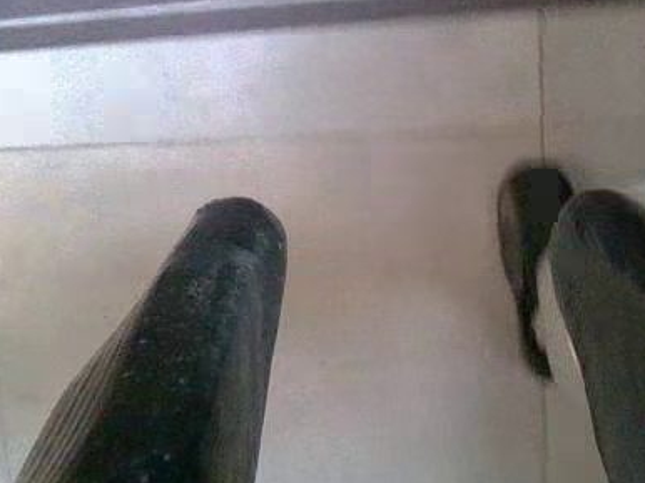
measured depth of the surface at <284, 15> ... 597 mm.
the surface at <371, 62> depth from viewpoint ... 598 mm.
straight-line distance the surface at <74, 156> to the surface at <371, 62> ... 295 mm.
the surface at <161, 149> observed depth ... 647 mm.
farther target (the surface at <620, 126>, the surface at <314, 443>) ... The surface at <314, 443>.
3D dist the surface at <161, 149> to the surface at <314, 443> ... 318 mm.
